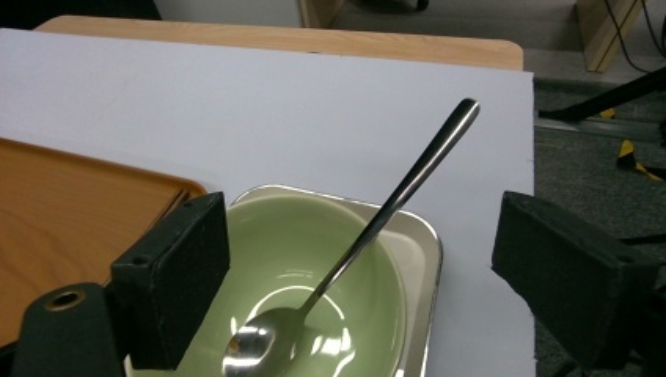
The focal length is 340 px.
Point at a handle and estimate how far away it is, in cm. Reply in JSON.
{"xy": [464, 115], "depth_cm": 13.6}
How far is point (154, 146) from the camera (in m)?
0.327
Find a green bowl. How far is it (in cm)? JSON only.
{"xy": [292, 231], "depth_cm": 19.2}
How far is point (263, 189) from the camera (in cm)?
25.3
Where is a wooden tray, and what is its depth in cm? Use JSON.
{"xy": [82, 204], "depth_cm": 28.5}
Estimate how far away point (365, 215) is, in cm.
23.7
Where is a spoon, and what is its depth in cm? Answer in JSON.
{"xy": [259, 354], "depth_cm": 17.3}
